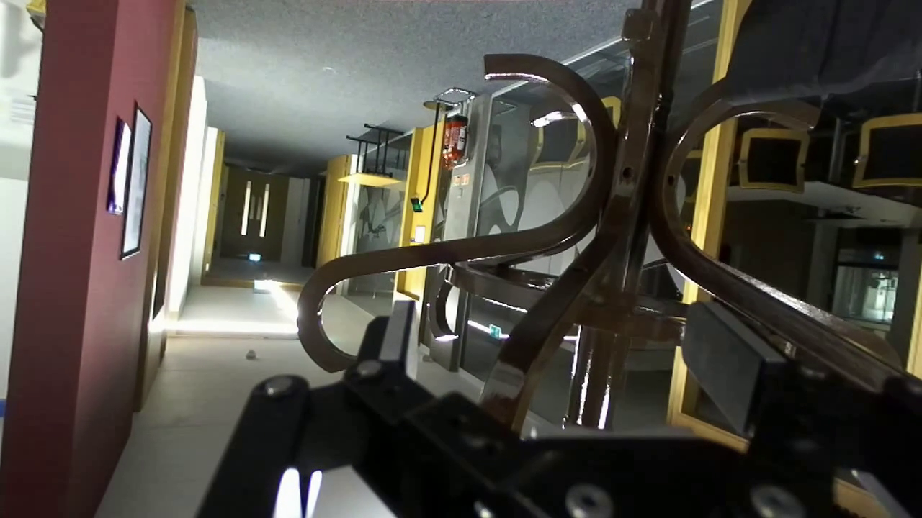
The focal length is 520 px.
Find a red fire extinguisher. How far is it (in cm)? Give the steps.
Location: (456, 123)
Endpoints: (453, 168), (457, 114)
Size in pixels = √((457 − 453)² + (168 − 114)²) = 54 px
True size ≈ 59.4 cm
Distance = focal length × true size / size in pixels = 520 × 59.4 / 54 = 572.0 cm
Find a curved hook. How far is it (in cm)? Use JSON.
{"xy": [539, 242], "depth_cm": 43.3}
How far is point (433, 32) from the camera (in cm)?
390.3
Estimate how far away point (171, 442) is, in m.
3.424
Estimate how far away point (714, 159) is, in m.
2.962
